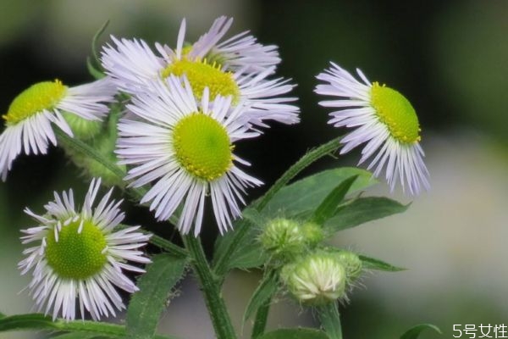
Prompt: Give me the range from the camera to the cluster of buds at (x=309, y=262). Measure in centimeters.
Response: 16.6 cm

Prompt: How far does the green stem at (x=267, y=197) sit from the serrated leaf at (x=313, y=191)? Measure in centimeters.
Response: 1.2 cm

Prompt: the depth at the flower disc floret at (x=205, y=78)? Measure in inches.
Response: 7.0 in

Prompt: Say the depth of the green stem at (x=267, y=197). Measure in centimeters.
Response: 17.3 cm

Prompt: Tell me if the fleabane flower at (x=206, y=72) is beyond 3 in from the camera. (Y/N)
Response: Y

